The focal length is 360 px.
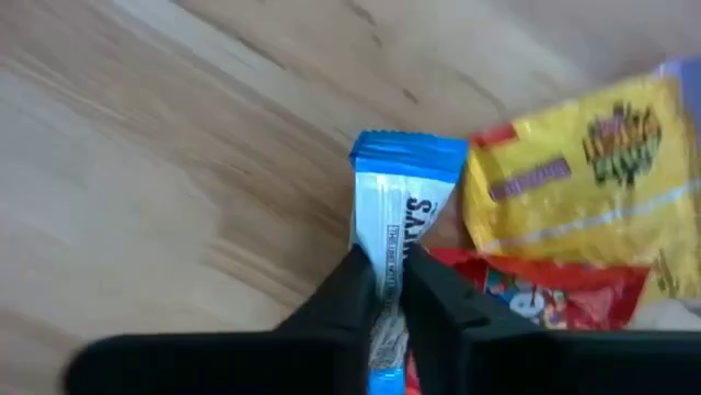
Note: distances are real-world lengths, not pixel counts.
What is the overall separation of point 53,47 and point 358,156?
0.336 feet

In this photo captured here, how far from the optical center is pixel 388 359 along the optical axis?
0.332 ft

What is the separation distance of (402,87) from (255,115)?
4.8 cm

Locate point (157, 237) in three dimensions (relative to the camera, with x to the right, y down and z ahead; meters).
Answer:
(-0.071, 0.014, 0.124)

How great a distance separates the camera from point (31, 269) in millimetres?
127

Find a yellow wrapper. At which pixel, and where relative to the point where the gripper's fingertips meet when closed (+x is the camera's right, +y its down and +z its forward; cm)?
(570, 188), offset (5.9, -2.2, 0.6)

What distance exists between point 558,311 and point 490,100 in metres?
0.072

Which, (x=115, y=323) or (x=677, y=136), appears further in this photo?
(x=115, y=323)

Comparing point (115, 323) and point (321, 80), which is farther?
point (115, 323)

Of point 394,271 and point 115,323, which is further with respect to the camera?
point 115,323

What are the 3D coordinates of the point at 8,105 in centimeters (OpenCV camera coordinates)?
(-11.2, -3.0, 11.3)

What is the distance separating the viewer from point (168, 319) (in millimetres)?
132

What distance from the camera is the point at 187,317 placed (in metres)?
0.132

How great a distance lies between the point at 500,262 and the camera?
0.383ft

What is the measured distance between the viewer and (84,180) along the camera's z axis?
119 mm

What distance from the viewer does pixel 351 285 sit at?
0.075 meters

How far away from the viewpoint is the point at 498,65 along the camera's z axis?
0.111 metres

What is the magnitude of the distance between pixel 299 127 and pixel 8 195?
10.3cm
